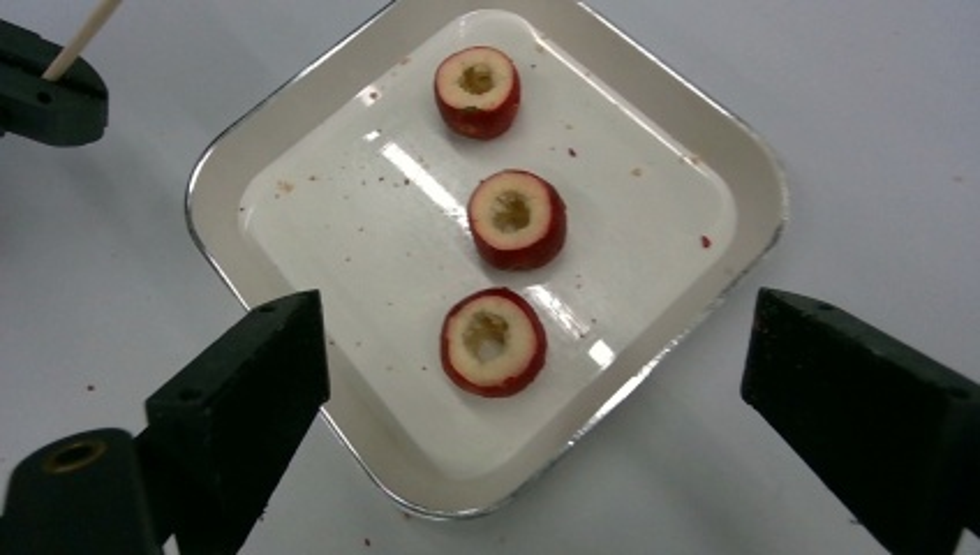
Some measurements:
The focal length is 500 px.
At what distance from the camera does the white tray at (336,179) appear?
17.9 cm

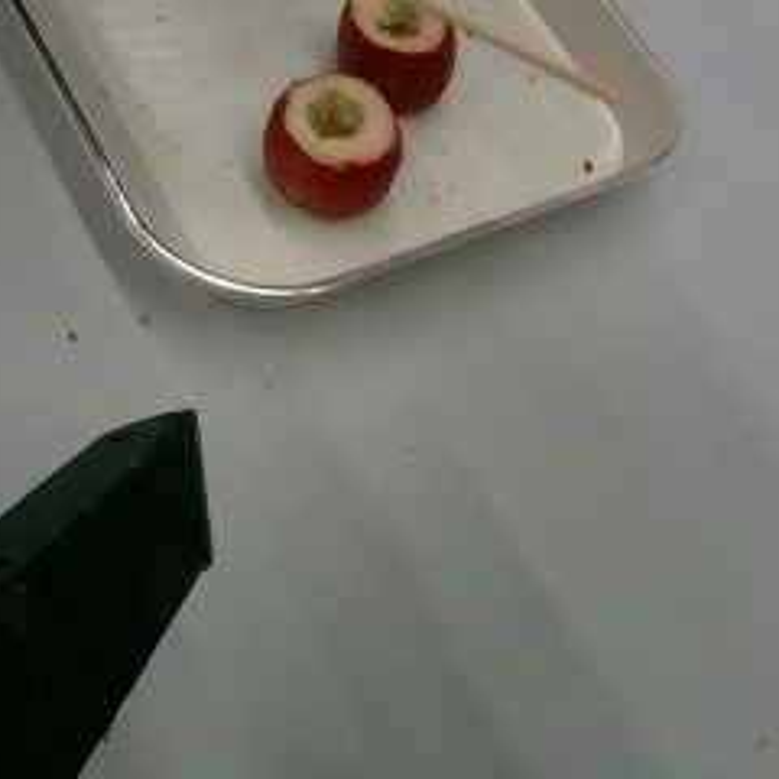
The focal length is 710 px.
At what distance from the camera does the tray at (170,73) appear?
16.6 cm

